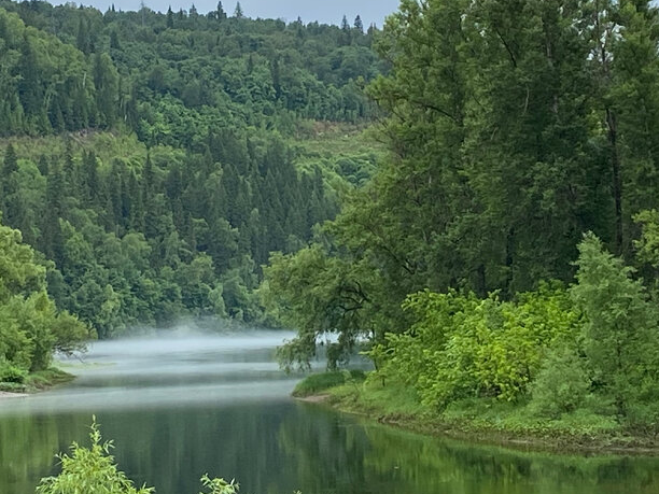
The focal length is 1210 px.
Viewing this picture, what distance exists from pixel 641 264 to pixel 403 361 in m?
12.6

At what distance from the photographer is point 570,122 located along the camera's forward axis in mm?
50515

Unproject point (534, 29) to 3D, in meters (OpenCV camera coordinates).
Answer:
(8.16, -8.71, 49.02)

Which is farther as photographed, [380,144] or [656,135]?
[380,144]

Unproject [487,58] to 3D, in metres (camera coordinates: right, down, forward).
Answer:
(6.86, -8.25, 53.43)

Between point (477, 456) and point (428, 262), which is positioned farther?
point (428, 262)

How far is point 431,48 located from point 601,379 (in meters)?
22.1

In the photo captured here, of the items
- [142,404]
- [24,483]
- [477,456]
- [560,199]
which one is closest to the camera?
[24,483]

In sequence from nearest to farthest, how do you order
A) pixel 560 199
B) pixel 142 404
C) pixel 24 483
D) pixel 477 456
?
pixel 24 483, pixel 477 456, pixel 560 199, pixel 142 404

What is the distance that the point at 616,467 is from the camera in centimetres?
3607

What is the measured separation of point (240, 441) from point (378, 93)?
2290 centimetres

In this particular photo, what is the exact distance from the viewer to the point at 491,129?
51646 millimetres

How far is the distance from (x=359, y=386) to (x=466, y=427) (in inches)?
670

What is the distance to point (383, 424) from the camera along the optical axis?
53.3 m

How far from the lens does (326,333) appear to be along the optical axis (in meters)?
68.0

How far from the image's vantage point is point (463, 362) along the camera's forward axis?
49699mm

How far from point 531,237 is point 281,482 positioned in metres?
22.0

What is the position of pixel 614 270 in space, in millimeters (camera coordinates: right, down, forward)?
(9552, 785, 41808)

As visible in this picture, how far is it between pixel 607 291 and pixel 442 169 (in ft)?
60.4

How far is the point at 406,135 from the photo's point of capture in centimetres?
6001

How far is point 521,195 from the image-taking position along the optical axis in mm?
50749

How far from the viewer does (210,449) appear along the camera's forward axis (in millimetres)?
42942

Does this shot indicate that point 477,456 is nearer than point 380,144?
Yes
